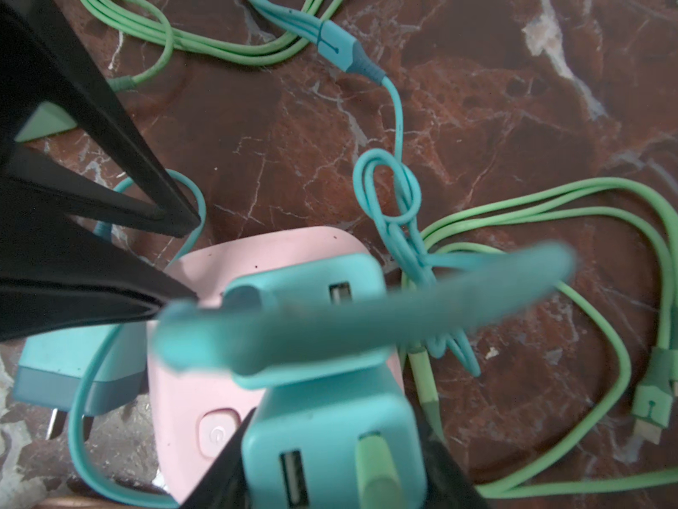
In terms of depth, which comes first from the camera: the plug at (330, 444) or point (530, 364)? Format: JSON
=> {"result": "plug at (330, 444)"}
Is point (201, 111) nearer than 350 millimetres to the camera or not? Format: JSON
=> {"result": true}
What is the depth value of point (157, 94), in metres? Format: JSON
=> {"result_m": 0.160}
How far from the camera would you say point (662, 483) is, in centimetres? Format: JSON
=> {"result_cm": 13.3}
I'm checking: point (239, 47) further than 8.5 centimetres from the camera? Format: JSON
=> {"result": true}
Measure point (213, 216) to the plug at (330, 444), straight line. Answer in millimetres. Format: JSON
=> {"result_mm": 123}
